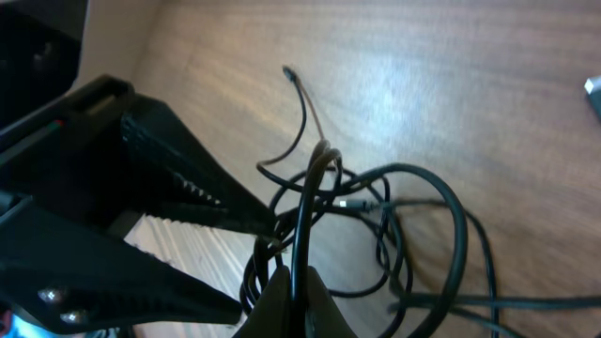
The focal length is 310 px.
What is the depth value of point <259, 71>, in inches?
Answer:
14.3 in
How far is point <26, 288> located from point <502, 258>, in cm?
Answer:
21.0 cm
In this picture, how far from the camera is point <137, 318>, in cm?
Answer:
11.3 cm
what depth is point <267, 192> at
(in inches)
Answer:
12.1 in
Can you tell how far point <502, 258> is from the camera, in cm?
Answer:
16.9 cm
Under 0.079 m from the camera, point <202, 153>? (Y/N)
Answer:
N
